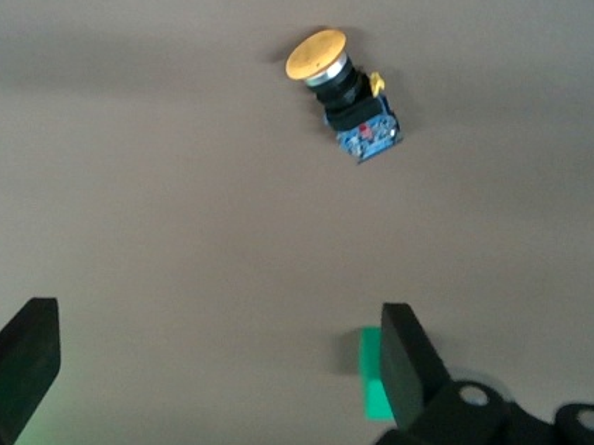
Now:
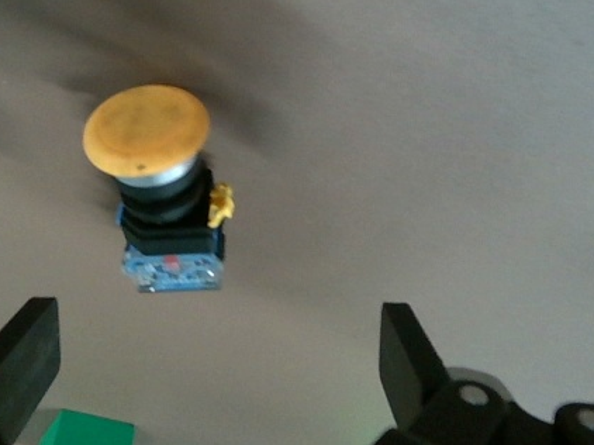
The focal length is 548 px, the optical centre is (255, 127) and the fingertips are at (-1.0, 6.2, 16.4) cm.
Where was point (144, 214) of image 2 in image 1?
[334, 102]
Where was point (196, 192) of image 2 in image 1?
[357, 75]
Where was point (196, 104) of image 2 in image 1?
[336, 32]
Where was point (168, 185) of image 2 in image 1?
[337, 75]
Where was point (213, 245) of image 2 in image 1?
[382, 106]
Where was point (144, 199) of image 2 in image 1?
[329, 90]
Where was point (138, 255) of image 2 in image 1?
[344, 133]
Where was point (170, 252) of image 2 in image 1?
[360, 122]
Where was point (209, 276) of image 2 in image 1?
[391, 132]
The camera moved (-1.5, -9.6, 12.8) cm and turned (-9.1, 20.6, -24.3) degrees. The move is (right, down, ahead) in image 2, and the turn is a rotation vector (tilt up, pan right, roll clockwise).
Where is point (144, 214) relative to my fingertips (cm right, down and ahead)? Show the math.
In image 1: (334, 102)
Lens distortion: small
Corrected for the turn = (334, 102) rotated by (9.1, -20.6, 24.3) degrees = (162, 8)
Shift in y = 8 - 214 = -206 px
Pixels from centre = 8 - 127 = -119 px
Depth = (focal length × move down - pixels from centre × move ahead) / shift = (548 × (-9.6) - (-119) × 12.8) / (-206) = (-5260.8 - (-1523.2)) / (-206) = -3737.6 / (-206) = 18.1 cm
Right of the camera = (x - centre x) × depth / focal length = (144 - 255) × 18.1 / 548 = -3.7 cm
Down from the camera = (y - centre y) × depth / focal length = (214 - 127) × 18.1 / 548 = 2.9 cm
From the fingertips = (right, down, depth) - fingertips = (-3.7, 2.9, 18.1) - (-1.0, 6.2, 16.4) = (-2.7, -3.3, 1.7) cm
Is that point where the fingertips would close? no
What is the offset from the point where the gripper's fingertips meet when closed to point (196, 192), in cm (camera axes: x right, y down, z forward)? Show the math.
In image 1: (357, 75)
Lens distortion: small
Corrected for the turn = (357, 75) rotated by (9.1, -20.6, 24.3) degrees = (195, -6)
Shift in y = -6 - 192 = -198 px
Pixels from centre = -6 - 127 = -133 px
Depth = (focal length × move down - pixels from centre × move ahead) / shift = (548 × (-9.6) - (-133) × 12.8) / (-198) = (-5260.8 - (-1702.4)) / (-198) = -3558.4 / (-198) = 18.0 cm
Right of the camera = (x - centre x) × depth / focal length = (196 - 255) × 18.0 / 548 = -1.9 cm
Down from the camera = (y - centre y) × depth / focal length = (192 - 127) × 18.0 / 548 = 2.1 cm
From the fingertips = (right, down, depth) - fingertips = (-1.9, 2.1, 18.0) - (-1.0, 6.2, 16.4) = (-0.9, -4.1, 1.6) cm
Is that point where the fingertips would close? no
